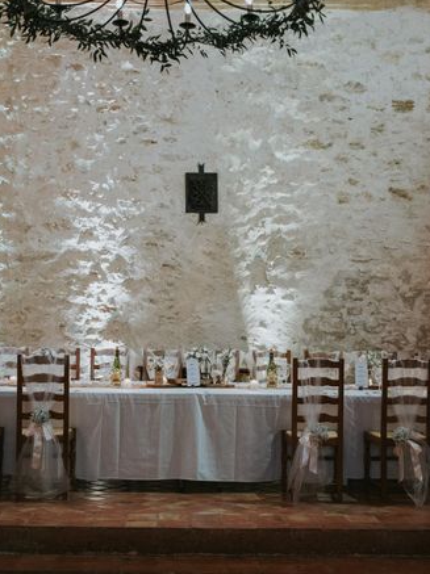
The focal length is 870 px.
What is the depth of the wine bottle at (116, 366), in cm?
687.1
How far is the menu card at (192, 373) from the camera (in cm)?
640.2
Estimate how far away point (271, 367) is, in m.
6.777
